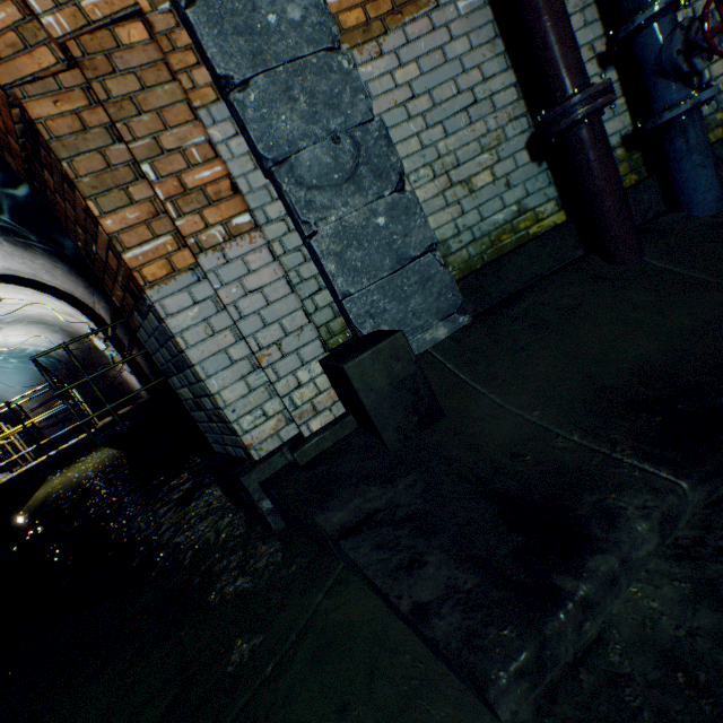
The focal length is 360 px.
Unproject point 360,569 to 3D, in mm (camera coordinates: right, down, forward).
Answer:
(-2, 732, 1270)

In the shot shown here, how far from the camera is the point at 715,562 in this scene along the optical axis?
2.97 ft

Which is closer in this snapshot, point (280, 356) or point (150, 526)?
point (280, 356)

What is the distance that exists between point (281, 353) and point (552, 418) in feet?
4.39

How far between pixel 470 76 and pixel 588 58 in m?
0.76

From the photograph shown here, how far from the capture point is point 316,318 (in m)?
2.13

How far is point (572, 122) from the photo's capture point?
1890 millimetres

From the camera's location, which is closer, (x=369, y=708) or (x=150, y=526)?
(x=369, y=708)

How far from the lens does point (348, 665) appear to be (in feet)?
3.82

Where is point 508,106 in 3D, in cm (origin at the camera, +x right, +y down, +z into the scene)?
(92, -159, 225)

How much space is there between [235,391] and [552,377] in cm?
164

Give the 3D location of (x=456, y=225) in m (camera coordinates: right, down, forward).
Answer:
(0.61, -0.87, 2.32)

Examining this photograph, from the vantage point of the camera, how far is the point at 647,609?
34.8 inches

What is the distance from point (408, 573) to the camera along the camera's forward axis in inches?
45.6

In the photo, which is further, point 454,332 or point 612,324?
point 454,332

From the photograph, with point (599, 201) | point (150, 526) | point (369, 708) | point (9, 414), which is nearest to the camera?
point (369, 708)

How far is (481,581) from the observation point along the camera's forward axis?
1026 millimetres

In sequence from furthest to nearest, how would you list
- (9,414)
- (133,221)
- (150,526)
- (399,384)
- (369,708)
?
(9,414), (150,526), (133,221), (399,384), (369,708)

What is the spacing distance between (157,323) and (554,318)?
87.7 inches

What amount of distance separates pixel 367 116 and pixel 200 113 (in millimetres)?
870

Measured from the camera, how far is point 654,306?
182 centimetres

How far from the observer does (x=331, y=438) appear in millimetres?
1964

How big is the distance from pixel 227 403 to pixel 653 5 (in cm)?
302
